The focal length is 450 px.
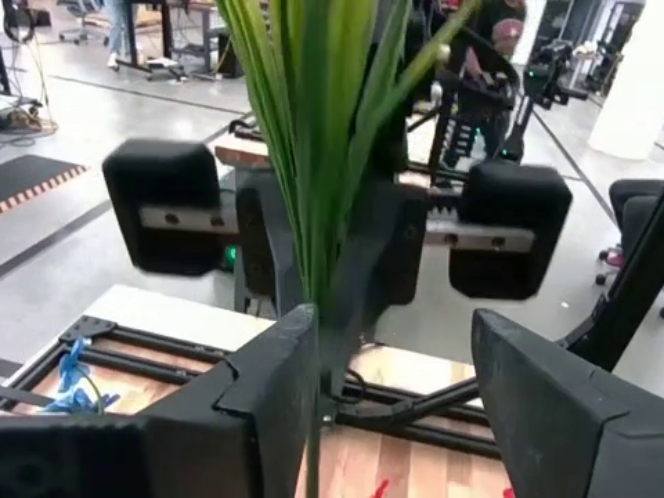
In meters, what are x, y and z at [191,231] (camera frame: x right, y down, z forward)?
(-0.064, -0.008, 0.211)

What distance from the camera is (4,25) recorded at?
3868 mm

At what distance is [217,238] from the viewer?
212 mm

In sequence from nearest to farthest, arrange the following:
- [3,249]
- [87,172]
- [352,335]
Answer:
[352,335], [3,249], [87,172]

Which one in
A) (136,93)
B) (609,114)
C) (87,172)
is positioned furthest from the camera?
(136,93)

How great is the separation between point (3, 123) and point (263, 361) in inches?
174.08

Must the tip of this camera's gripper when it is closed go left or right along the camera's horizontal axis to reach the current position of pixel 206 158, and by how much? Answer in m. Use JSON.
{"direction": "left", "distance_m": 0.069}

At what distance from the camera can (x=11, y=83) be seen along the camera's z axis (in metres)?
3.913

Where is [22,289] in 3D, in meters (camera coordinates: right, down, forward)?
(-1.403, 0.187, 2.117)

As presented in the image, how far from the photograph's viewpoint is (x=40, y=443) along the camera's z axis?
36 mm

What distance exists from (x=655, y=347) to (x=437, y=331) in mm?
1190

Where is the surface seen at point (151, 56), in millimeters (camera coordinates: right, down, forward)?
(-1938, -2083, 4960)

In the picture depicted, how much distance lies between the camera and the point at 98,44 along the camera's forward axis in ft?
17.967

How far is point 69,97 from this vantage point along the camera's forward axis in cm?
441.7

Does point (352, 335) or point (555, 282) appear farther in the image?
point (555, 282)

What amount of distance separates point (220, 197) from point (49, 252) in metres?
2.588

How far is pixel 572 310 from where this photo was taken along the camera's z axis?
7.772 feet

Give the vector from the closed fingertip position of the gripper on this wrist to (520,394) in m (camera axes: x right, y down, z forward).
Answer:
(0.017, 0.006, -0.031)

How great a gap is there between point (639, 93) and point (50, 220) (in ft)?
15.917

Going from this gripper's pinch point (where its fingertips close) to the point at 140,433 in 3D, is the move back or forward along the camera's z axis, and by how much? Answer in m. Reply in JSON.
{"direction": "back", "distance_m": 0.072}

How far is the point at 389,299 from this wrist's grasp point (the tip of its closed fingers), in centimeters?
8.2

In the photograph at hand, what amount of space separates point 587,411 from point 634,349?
269.8 centimetres

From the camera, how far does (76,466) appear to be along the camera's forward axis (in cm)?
3.6

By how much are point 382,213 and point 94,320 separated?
73.0 centimetres

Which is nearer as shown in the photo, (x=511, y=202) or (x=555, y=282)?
(x=511, y=202)

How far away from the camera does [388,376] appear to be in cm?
73.4

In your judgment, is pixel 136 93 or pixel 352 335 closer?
pixel 352 335
